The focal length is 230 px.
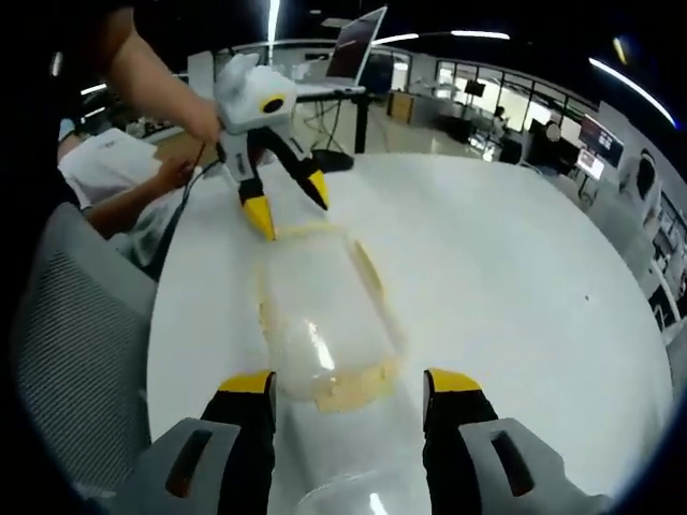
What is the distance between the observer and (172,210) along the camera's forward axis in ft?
1.573

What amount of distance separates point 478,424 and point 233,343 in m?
0.188

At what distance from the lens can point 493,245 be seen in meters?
0.290

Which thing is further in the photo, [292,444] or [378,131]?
[378,131]

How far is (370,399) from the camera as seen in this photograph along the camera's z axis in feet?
0.499

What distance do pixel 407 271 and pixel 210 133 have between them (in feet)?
0.907

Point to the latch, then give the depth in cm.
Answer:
(349, 388), 15.7 cm

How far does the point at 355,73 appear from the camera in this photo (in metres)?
0.388

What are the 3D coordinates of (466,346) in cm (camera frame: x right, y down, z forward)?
(11.1, 7.6, 18.4)

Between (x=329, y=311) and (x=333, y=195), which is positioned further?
(x=333, y=195)

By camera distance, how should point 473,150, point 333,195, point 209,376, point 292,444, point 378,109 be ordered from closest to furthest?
point 292,444, point 209,376, point 333,195, point 473,150, point 378,109

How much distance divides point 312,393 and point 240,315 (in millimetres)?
97

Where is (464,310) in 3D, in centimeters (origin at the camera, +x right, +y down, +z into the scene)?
(12.1, 4.7, 21.1)

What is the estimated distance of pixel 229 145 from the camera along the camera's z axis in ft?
0.641

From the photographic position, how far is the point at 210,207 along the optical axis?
0.312 m

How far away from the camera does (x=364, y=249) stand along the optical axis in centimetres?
26.4

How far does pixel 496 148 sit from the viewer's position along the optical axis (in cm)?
319.2

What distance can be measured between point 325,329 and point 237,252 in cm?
14.3
